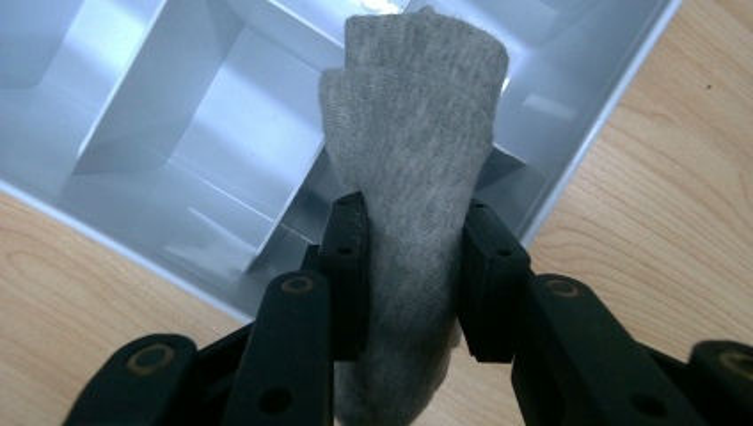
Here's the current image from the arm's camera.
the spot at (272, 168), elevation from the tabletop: 0 millimetres.
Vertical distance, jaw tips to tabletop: 69 millimetres.
